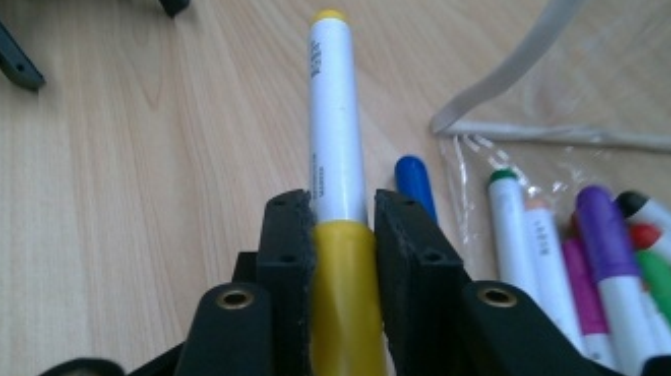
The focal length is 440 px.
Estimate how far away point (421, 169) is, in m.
0.219
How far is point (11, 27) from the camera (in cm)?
24.8
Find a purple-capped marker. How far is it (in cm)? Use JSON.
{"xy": [615, 269], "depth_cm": 19.3}
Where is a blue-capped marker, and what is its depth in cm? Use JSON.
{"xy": [411, 171], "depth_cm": 21.7}
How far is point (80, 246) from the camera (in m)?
0.186
